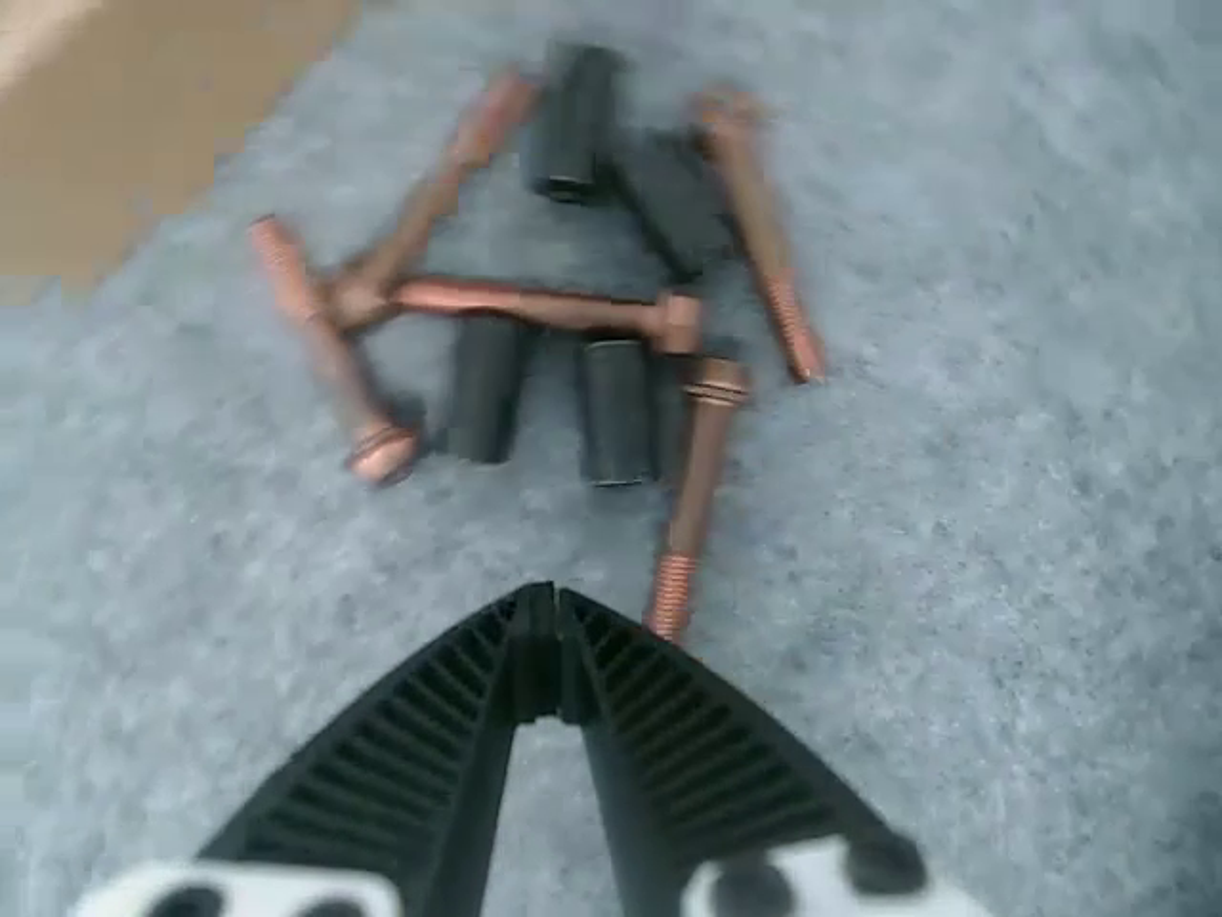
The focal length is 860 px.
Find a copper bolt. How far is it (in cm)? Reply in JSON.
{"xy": [728, 113], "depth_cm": 21.5}
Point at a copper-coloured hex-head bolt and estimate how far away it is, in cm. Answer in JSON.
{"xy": [384, 447], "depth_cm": 20.5}
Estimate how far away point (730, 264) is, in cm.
21.9
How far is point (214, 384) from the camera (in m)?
0.225
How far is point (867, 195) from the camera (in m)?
0.218
